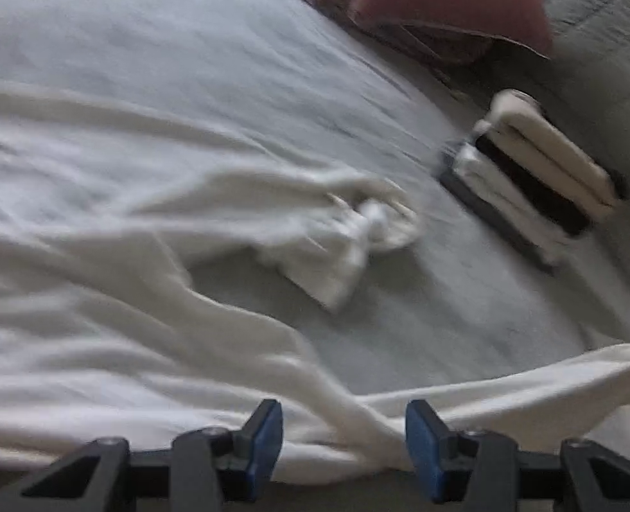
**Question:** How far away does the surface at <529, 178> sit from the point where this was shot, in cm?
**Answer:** Close to 52.1 centimetres.

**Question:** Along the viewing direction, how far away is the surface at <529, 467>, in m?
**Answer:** 0.086 metres.

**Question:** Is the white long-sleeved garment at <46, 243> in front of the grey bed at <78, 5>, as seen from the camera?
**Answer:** Yes.

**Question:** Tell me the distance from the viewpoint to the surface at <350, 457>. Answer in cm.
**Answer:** That's 18.2 centimetres.

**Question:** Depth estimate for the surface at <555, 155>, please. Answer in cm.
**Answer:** Its depth is about 50.2 centimetres.

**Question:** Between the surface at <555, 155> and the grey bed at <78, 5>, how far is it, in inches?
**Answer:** Straight line: 21.4 inches.

